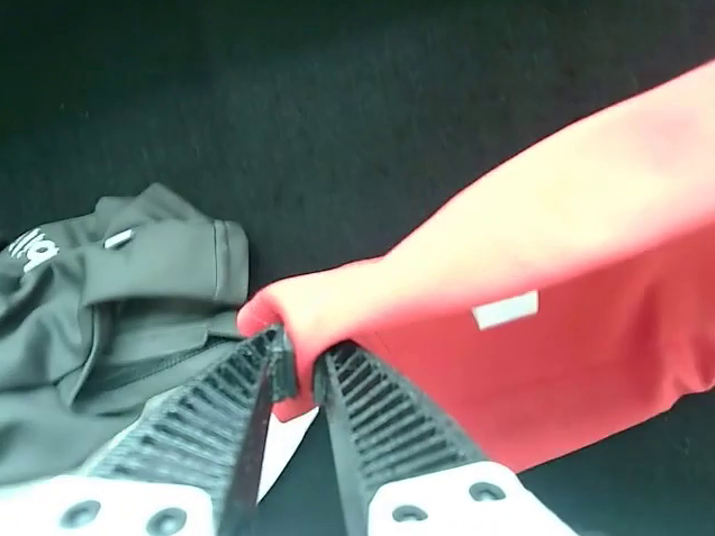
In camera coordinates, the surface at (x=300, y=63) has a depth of 31 cm.
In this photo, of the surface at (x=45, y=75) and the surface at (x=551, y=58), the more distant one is the surface at (x=45, y=75).
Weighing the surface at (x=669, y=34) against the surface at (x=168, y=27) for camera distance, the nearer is the surface at (x=669, y=34).
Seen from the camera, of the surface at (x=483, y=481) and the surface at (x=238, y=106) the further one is the surface at (x=238, y=106).
